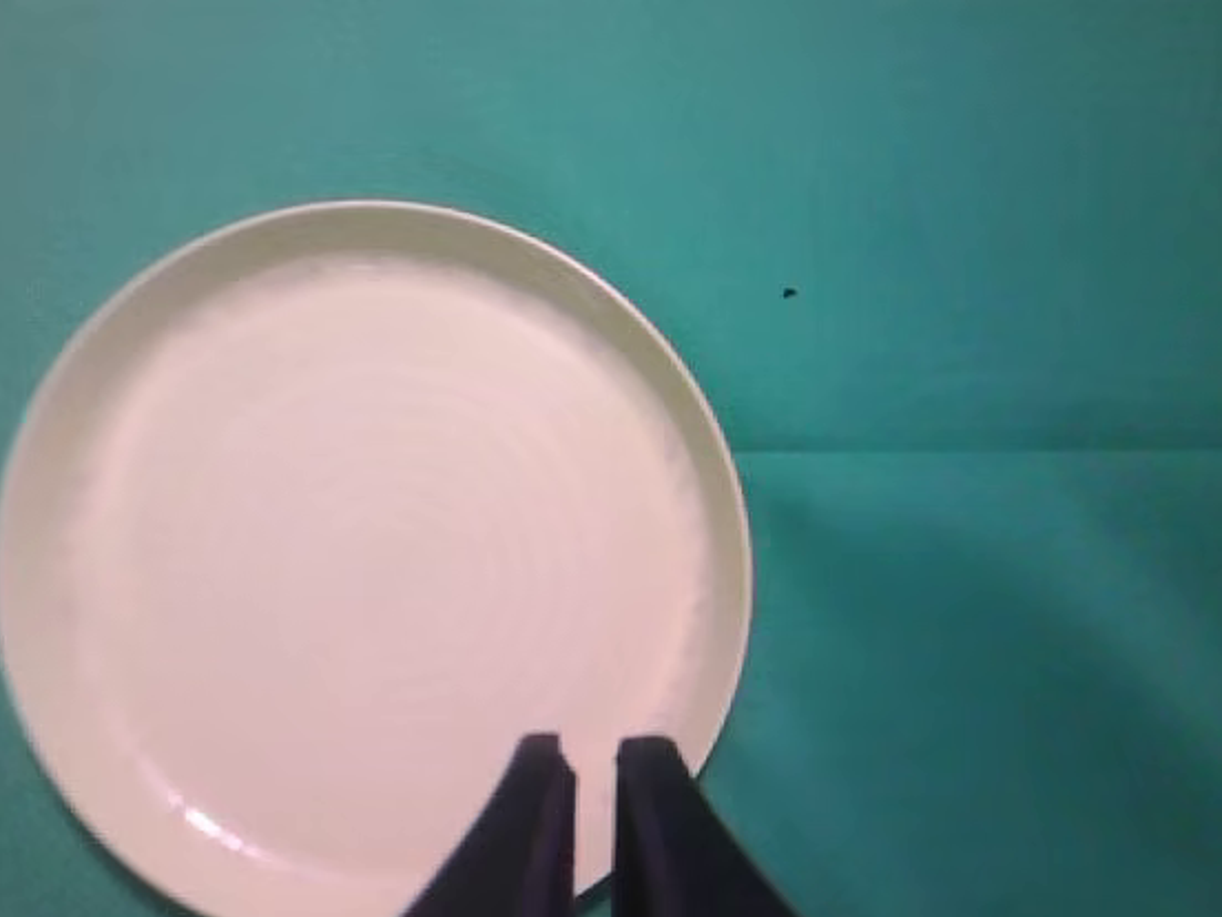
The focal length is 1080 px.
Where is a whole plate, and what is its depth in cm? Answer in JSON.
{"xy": [368, 501], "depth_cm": 31.3}
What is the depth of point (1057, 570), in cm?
31.3
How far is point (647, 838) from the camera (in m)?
0.091
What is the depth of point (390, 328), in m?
0.315
